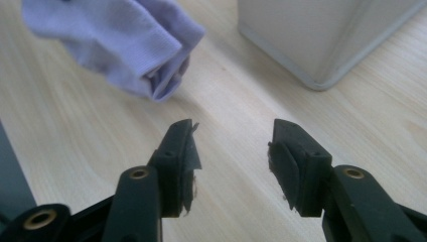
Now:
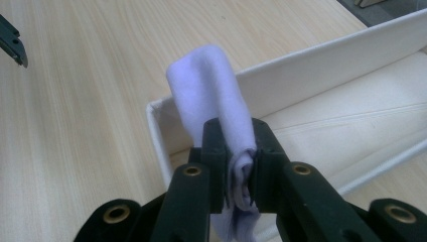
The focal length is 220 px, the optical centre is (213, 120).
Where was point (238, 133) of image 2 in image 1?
moved
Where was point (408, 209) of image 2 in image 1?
on the gripper
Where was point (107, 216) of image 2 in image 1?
on the gripper
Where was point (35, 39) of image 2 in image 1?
out of view
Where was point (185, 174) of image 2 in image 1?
on the gripper
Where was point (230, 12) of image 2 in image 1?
out of view
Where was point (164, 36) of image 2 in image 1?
out of view
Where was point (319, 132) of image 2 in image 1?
out of view
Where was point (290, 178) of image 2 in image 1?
on the gripper
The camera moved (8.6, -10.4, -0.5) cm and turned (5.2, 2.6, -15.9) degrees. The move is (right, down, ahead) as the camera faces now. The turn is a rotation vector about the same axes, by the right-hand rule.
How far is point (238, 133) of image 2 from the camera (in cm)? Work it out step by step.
In image 1: it moved, so can't triangulate
Depth ≈ 8.4 cm
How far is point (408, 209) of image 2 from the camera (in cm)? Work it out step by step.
In image 1: it moves with the camera, so can't triangulate
Depth ≈ 5.6 cm
